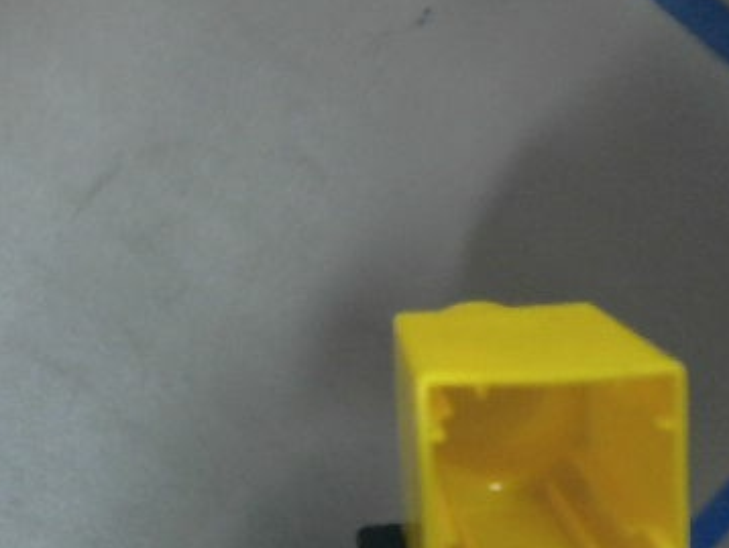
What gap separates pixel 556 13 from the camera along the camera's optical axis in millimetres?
227

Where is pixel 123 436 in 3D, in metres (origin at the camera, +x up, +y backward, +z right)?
(-0.043, -0.248, -0.063)

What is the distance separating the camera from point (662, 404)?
0.443 ft

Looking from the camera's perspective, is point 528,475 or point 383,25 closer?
point 528,475

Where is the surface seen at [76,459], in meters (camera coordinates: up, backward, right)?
(-0.049, -0.250, -0.076)

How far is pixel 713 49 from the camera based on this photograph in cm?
22.8

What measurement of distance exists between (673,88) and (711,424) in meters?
0.087

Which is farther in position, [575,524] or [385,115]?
[385,115]

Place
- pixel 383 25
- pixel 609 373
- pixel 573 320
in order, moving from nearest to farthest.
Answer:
pixel 609 373
pixel 573 320
pixel 383 25

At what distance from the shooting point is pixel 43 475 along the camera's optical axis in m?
0.251

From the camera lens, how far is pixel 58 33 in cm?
23.1

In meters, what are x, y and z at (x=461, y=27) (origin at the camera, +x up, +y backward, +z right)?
(0.060, -0.228, 0.024)

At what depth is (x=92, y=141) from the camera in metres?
0.235

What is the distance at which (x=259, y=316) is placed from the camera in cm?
24.2

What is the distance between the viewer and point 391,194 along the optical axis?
0.236m

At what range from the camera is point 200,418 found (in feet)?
0.809

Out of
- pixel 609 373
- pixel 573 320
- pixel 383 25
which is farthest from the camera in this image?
pixel 383 25

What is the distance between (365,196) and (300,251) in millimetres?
22

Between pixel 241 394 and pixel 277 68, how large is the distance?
0.084 meters

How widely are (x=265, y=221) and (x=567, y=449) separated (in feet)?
0.341

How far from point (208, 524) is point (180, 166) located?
95mm

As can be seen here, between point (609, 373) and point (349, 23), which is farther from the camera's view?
point (349, 23)

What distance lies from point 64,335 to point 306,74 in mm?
91
